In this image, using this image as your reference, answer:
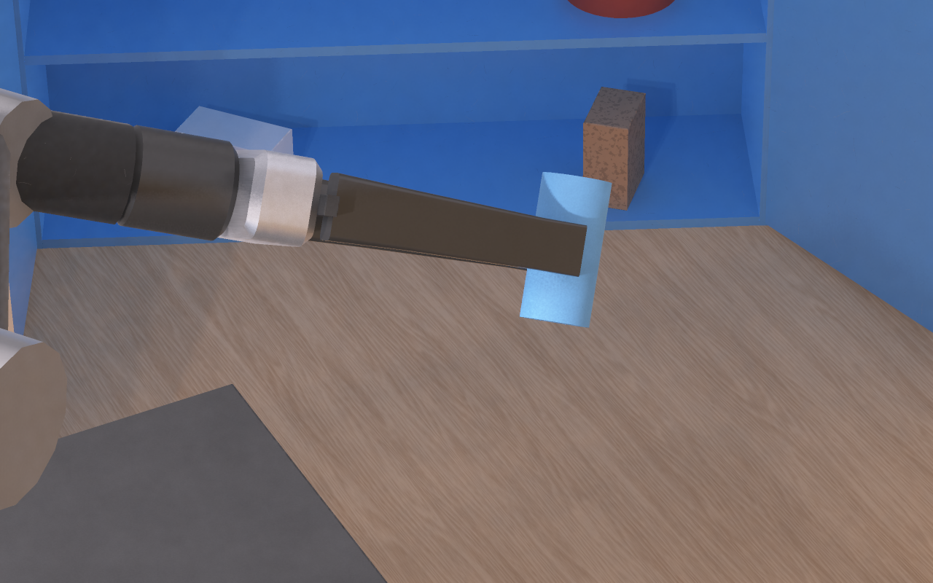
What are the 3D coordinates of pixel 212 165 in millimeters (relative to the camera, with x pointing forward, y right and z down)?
(1556, -106, -53)

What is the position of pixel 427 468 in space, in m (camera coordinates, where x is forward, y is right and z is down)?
(3.055, -0.032, 0.145)

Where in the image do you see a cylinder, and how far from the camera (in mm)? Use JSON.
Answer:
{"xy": [560, 288], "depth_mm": 1612}

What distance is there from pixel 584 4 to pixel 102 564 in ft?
4.64

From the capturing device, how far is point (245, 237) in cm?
155.3

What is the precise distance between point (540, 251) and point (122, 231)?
69.12 inches

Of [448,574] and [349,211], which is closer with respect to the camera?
[349,211]

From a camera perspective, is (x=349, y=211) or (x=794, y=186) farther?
(x=794, y=186)

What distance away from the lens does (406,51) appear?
321.1 cm

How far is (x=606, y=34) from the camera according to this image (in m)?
3.21

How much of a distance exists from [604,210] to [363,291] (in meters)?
1.64

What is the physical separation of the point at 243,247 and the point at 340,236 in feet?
5.81

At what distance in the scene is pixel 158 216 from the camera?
5.099 feet

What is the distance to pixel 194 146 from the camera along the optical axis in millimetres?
1559

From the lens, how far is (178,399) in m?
3.13

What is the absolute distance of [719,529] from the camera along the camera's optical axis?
9.795 ft

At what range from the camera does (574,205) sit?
5.291ft

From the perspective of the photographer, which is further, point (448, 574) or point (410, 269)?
point (410, 269)
